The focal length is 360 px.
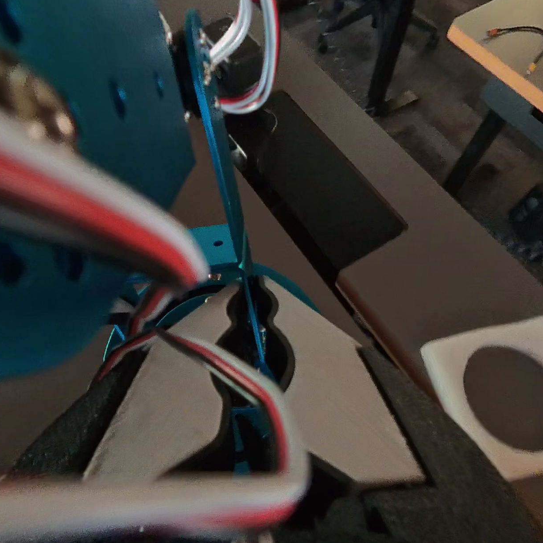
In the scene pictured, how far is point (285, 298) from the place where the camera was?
11.6 cm

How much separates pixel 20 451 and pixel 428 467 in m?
0.36

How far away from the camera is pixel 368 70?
2178 mm

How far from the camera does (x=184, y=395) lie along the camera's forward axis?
0.253 feet

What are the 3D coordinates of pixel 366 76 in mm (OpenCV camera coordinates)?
(516, -1051, 2154)

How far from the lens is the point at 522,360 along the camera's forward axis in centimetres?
33.0

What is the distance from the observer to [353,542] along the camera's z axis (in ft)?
0.15

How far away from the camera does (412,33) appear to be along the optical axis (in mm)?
2322

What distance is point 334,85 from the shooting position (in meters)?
0.50

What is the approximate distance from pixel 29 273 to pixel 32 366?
0.02 meters

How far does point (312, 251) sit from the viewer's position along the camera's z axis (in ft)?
1.30

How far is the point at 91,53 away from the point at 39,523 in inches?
2.86

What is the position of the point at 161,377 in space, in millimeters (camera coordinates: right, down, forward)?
(-27, 26, 82)

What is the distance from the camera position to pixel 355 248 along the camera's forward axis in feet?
1.27

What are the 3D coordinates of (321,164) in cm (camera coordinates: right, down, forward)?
(5.7, -12.1, 44.1)

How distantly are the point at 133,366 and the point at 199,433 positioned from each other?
28mm
